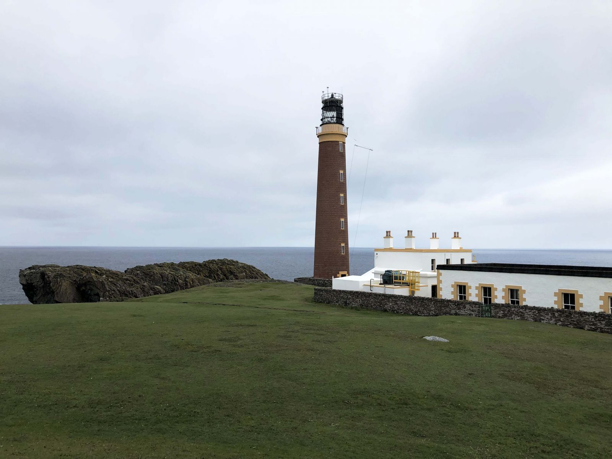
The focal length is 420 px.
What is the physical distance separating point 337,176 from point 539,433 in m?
43.8

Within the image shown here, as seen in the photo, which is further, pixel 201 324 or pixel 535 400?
pixel 201 324

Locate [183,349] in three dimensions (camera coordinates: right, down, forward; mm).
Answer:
(-5375, 5291, 18562)

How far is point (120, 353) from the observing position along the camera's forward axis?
17.7 m

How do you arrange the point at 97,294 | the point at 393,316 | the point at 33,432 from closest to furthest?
the point at 33,432 → the point at 393,316 → the point at 97,294

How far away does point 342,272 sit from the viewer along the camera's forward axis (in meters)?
54.4

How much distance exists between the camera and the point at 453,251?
43125 millimetres

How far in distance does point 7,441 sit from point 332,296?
29749 millimetres

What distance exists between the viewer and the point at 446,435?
1135 cm

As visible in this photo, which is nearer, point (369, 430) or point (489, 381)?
point (369, 430)

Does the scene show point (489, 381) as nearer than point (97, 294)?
Yes

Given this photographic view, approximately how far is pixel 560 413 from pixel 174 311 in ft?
74.9

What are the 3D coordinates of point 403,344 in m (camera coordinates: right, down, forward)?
(4.74, 5.58, 20.55)

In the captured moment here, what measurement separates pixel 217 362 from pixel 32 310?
17663mm

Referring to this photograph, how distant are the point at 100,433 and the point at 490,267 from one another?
93.3ft

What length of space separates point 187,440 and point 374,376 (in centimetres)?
737

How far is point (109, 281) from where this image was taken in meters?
51.1

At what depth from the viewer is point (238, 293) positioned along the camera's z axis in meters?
41.8

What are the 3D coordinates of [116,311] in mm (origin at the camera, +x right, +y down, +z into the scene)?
(-12682, 5475, 28297)

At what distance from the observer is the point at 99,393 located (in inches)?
525

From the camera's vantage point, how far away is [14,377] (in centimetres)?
1437

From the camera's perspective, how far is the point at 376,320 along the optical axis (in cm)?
2727

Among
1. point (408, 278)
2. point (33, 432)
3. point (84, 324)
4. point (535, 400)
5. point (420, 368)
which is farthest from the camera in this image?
point (408, 278)
